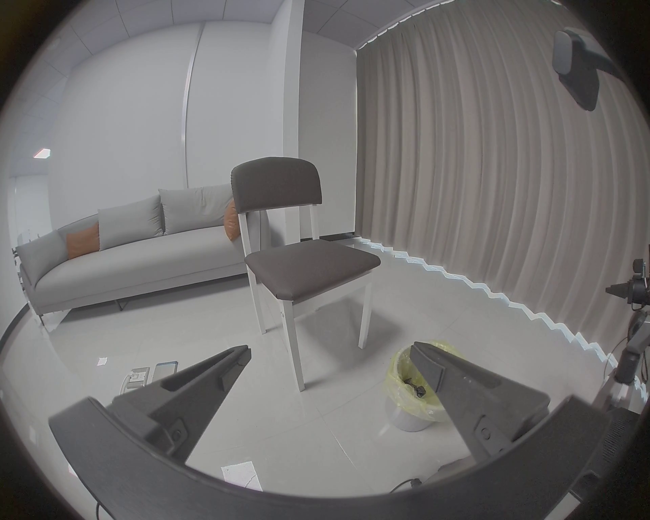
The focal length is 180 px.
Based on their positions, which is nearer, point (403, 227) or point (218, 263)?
point (218, 263)

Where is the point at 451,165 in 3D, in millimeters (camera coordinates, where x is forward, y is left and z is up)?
(1209, -1089, 829)

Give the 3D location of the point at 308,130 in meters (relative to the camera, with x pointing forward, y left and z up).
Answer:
(1.743, 0.208, 1.505)

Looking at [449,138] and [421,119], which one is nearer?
[449,138]

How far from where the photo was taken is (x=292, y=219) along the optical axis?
130.0 cm

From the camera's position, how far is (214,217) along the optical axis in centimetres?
132.6

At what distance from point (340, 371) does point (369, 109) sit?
2.676 metres

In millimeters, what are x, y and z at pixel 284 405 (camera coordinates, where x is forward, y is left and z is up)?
(507, 149, -510)

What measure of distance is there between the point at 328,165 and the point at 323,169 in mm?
92

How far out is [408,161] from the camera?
5.110 ft

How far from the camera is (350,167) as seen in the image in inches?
85.71

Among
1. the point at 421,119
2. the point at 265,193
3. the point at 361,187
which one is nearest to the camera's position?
the point at 265,193

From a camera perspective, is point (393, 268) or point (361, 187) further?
point (361, 187)

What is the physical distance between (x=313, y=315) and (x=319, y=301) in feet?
1.782

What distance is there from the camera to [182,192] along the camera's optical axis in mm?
1179

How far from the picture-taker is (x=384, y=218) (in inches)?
79.30

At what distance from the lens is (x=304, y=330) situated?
868 mm

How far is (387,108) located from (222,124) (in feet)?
5.878

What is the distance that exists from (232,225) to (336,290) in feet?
2.783

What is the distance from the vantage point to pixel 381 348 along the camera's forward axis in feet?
2.459

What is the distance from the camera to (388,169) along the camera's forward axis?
177.8 centimetres

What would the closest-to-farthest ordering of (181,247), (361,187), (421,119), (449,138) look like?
(181,247), (449,138), (421,119), (361,187)

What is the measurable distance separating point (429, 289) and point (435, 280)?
0.202 metres
